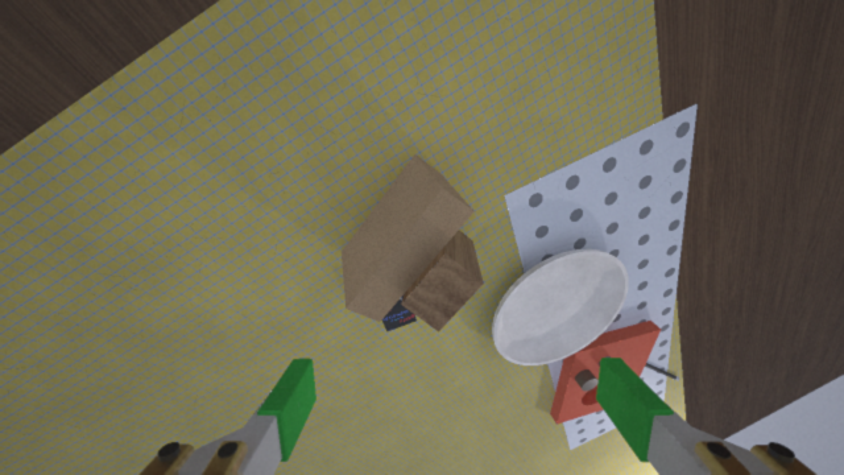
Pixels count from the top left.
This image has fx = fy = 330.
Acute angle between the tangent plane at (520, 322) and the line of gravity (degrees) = 90
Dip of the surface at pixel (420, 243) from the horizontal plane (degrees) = 0
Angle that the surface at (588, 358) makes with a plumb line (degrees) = 90
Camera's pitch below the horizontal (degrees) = 56
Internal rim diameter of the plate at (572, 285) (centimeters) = 17
